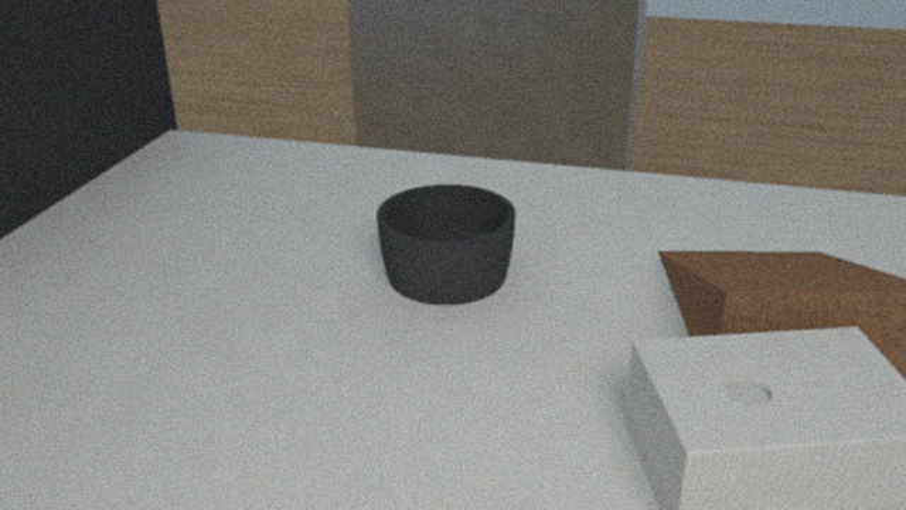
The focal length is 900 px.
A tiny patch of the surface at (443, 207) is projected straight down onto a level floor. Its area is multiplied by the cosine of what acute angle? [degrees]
About 86°
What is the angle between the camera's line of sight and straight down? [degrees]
About 62°
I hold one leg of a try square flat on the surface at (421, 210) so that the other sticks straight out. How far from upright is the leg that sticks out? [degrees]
About 86°
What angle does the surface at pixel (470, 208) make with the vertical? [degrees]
About 4°
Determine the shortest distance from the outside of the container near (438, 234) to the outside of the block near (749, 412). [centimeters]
About 13.3 centimeters
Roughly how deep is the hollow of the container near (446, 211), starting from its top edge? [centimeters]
About 3.9 centimeters
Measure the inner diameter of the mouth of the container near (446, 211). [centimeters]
About 7.9 centimeters
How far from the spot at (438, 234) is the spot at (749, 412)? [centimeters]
About 28.1 centimeters
